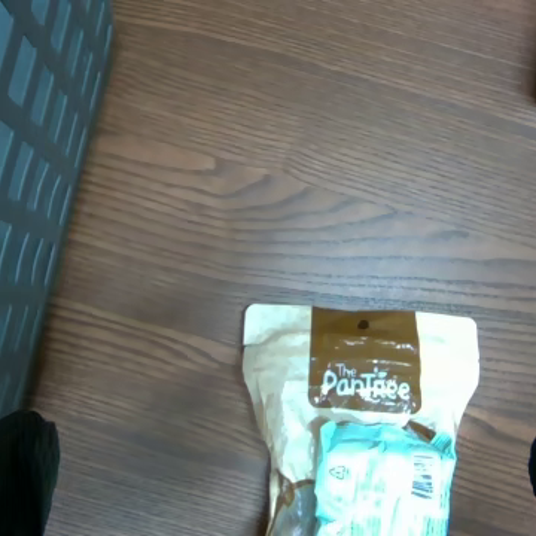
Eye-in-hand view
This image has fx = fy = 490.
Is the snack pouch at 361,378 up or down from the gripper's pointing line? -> down
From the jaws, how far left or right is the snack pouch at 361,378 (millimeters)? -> right: 47
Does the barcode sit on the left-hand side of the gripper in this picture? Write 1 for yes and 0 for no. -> 0
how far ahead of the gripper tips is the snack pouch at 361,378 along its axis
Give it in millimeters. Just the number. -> 165
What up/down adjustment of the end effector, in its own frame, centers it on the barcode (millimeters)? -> down: 144
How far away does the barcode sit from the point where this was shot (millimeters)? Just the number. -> 272
